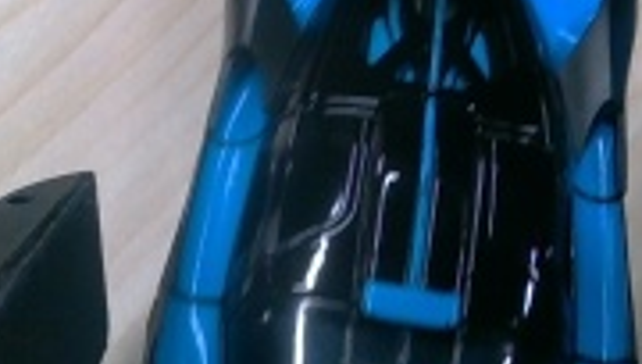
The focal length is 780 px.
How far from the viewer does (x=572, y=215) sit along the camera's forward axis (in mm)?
92

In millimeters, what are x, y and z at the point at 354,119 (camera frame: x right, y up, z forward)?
(4, 8, 93)

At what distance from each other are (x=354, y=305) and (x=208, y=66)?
72mm

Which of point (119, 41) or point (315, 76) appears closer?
point (315, 76)

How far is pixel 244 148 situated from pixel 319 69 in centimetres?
1.3

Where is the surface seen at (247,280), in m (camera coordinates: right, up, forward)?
(-0.008, -0.011, 0.089)

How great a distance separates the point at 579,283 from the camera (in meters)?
0.090

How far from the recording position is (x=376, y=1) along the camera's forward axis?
97 mm

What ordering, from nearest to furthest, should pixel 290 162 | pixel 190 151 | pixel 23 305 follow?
1. pixel 23 305
2. pixel 290 162
3. pixel 190 151

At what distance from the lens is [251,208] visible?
0.302ft

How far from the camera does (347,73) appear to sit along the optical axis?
0.095 metres

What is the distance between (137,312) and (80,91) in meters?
0.044

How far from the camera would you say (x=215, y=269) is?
0.090 metres

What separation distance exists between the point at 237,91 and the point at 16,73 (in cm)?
6.5

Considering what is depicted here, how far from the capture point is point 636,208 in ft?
0.454

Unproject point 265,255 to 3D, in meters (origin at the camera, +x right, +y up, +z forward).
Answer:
(-0.006, -0.008, 0.090)

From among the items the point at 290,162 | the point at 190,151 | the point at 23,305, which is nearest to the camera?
the point at 23,305

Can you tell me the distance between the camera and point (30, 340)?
0.073 m

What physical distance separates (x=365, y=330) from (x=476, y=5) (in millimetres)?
42

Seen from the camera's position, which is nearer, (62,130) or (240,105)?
(240,105)

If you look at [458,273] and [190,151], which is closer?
[458,273]

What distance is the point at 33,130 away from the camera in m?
0.137

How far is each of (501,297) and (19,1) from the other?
0.362ft
